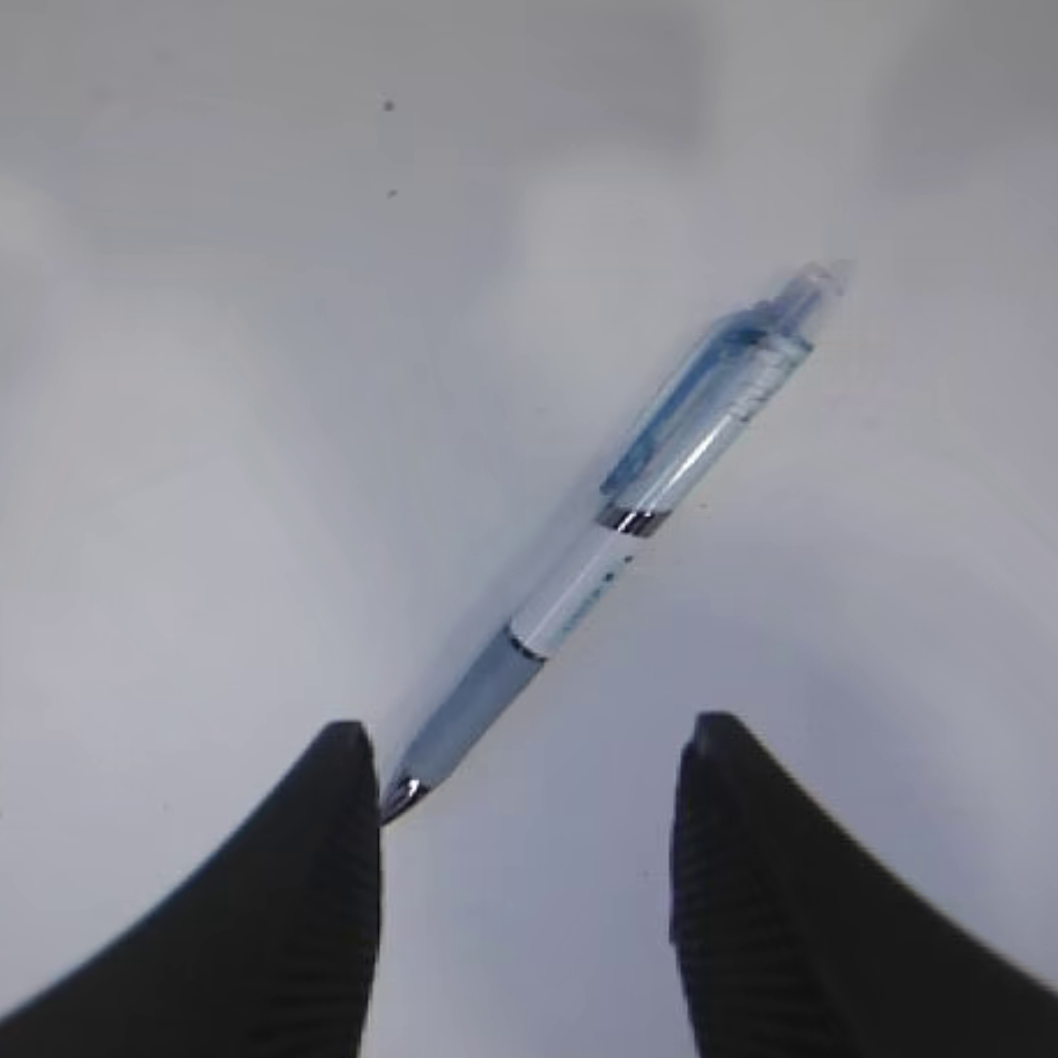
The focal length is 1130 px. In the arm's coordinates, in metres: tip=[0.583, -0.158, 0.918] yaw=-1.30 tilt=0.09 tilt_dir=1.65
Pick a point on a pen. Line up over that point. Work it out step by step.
Pen: pixel (760, 346)
Spot straight below the gripper: (559, 399)
Gap right in the image ≈ 0.039 m
Gap up in the image ≈ 0.013 m
Image right, in the arm's axes = (cos(yaw), sin(yaw)) = (cos(-1.30), sin(-1.30)) = (0.267, -0.964)
Image up, in the arm's axes = (-sin(yaw), cos(yaw)) = (0.964, 0.267)
Move = gap right · image right + gap up · image up = 0.039 · (0.267, -0.964) + 0.013 · (0.964, 0.267) = (0.023, -0.034) m
Target = tip + move = (0.583, -0.158) + (0.023, -0.034) = (0.606, -0.192) m
Length of the move = √(0.023² + (-0.034)²) = 0.041 m
Already lined up (within 0.02 m)? 0.041 ≥ 0.02, so no
